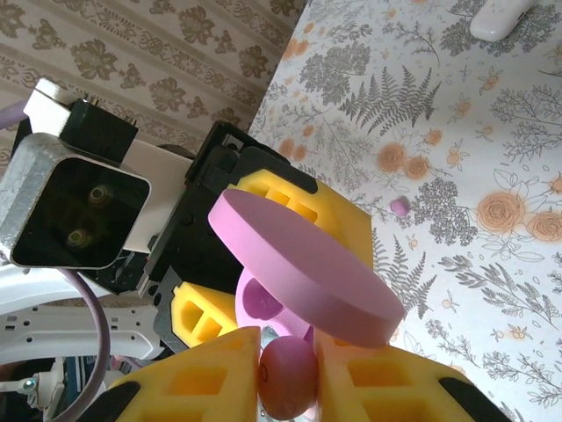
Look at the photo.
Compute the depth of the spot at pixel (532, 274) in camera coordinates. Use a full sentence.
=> The distance from the camera to the spot at pixel (532, 274) is 11.8 in.
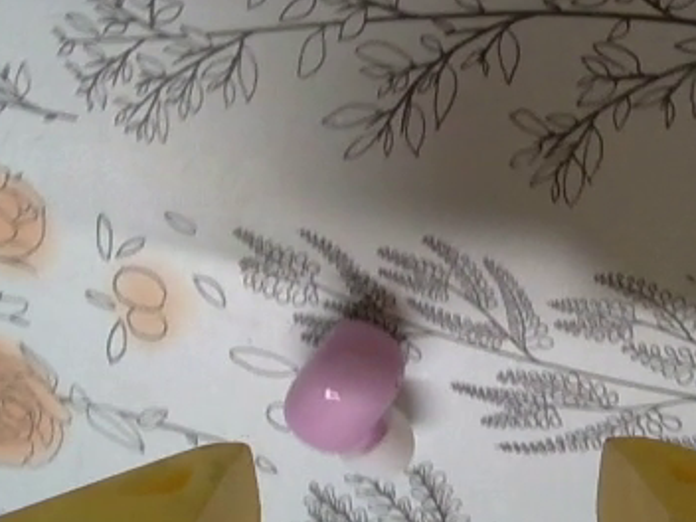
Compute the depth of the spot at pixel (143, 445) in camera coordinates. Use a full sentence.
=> The distance from the camera to the spot at pixel (143, 445) is 5.7 in.
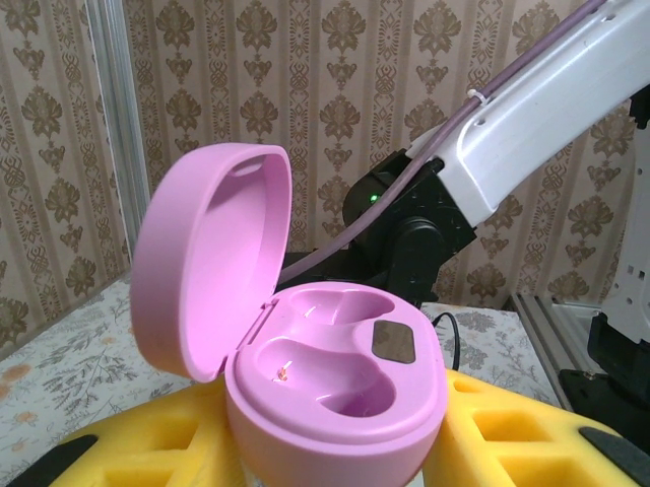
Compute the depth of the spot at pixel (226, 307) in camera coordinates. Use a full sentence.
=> The distance from the camera to the spot at pixel (226, 307) is 3.5 in.
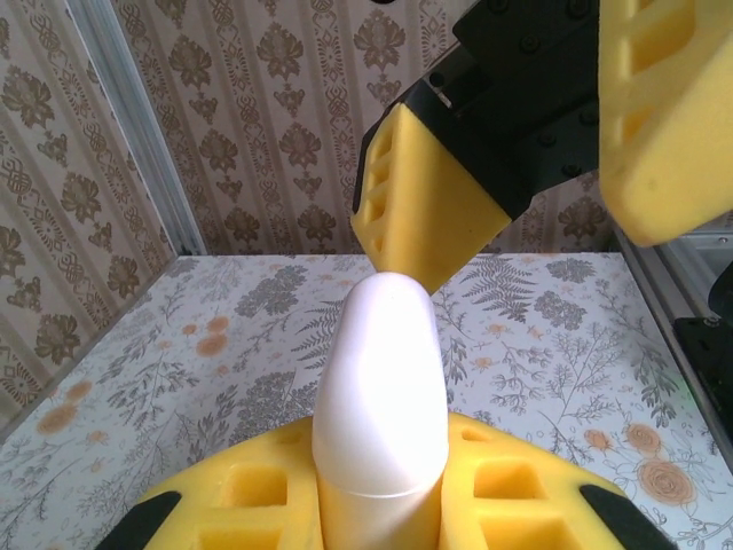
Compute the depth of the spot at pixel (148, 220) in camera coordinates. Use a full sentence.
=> The distance from the camera to the spot at pixel (148, 220) is 29.7 in.
